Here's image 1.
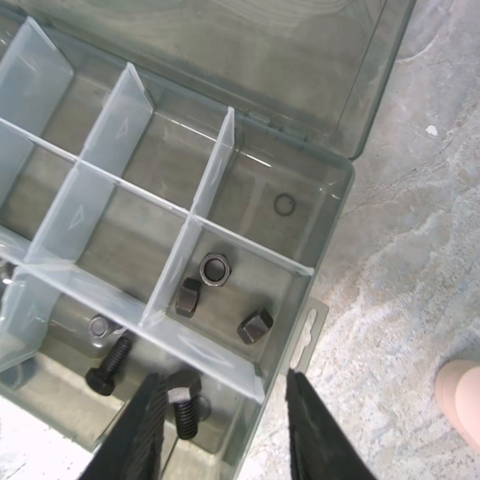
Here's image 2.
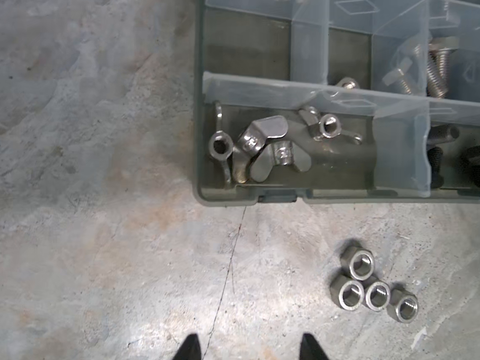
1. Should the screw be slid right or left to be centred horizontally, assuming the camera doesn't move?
left
